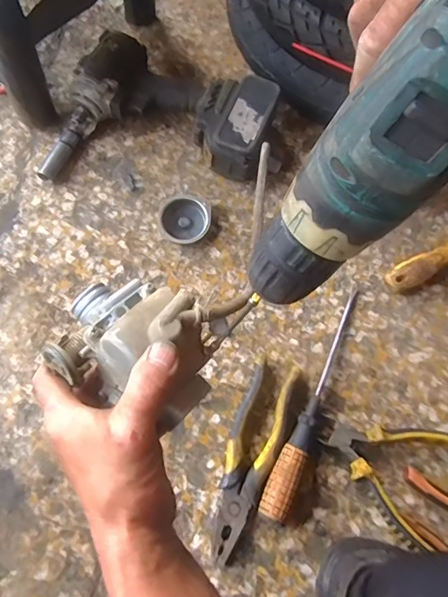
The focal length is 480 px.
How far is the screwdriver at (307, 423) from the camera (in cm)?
49.8
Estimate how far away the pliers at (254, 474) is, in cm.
48.5
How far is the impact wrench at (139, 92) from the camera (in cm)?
59.4
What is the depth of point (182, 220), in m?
0.570
